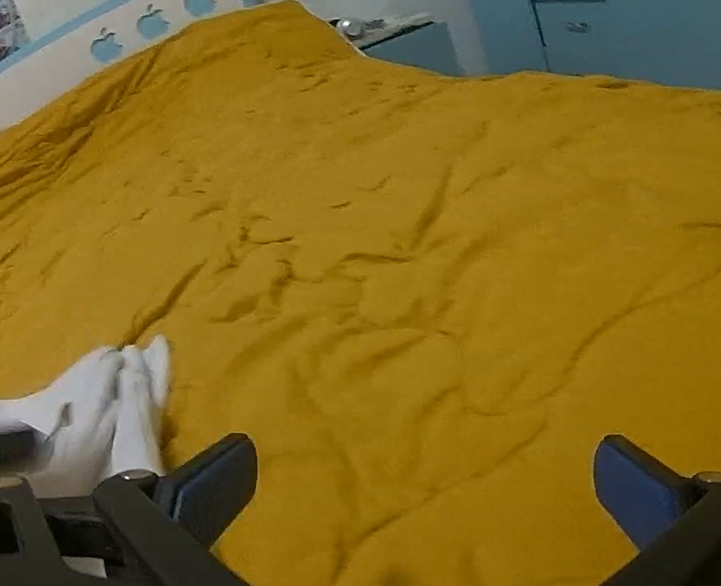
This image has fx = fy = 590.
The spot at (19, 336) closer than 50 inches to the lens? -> Yes.
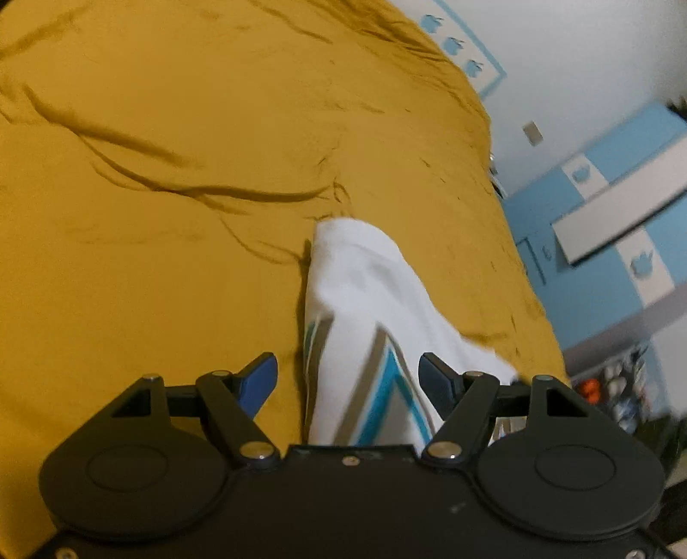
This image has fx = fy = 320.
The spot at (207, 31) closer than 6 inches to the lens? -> No.
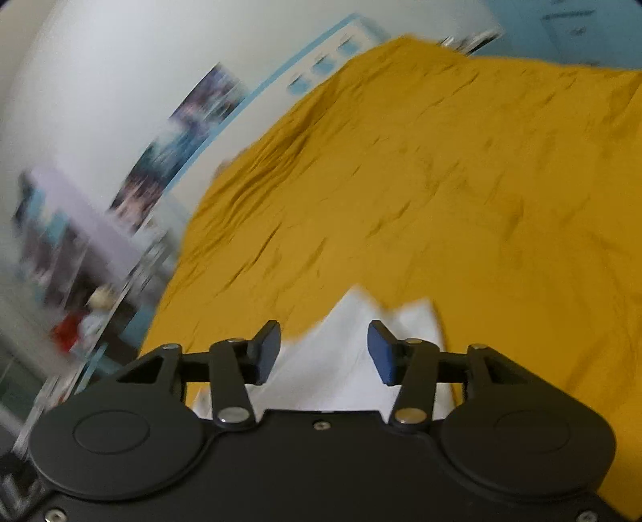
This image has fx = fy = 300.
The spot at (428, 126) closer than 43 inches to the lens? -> Yes.
